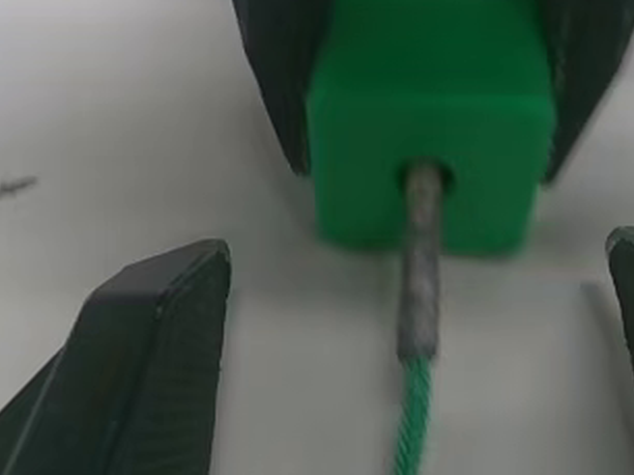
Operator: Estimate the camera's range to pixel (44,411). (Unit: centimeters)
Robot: about 6.3 cm
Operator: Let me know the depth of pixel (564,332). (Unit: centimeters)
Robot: about 10.1 cm
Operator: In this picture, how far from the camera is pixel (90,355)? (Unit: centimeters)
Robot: about 6.7 cm
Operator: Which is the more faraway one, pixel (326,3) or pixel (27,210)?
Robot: pixel (27,210)
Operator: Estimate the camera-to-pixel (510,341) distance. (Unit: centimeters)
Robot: about 10.1 cm
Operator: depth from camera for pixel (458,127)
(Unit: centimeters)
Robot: about 9.0 cm
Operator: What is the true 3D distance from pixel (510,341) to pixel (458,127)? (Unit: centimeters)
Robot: about 2.8 cm
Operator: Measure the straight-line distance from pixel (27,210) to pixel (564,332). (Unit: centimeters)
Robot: about 7.6 cm
